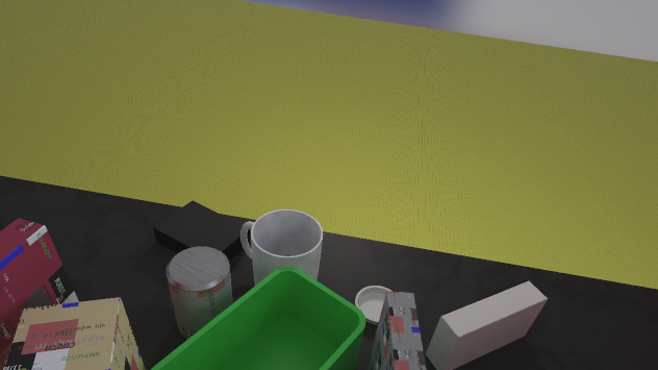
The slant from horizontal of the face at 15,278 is 90 deg.
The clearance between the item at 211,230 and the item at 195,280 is 0.05m.
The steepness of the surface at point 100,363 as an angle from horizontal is 0 deg.
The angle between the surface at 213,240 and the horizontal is 0 deg.
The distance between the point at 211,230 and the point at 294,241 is 0.13m.
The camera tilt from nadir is 54 deg.
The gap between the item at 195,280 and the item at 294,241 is 0.04m.
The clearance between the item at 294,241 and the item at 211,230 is 0.02m.
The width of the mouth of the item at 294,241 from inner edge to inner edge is 0.09m.
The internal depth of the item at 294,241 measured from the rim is 0.10m.
